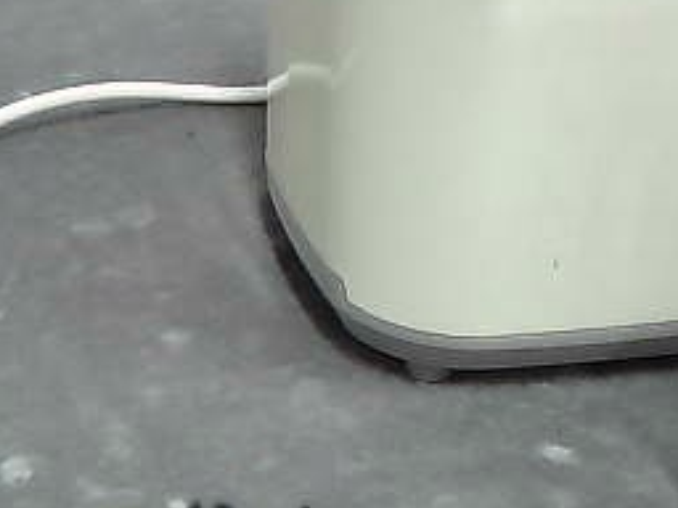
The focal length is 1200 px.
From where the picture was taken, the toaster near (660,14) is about 30.0 centimeters away.
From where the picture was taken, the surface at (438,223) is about 32.7 centimeters away.
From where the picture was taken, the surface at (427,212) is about 32.6 centimeters away.
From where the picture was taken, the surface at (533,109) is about 30.7 centimeters away.
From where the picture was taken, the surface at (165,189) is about 46.5 centimeters away.
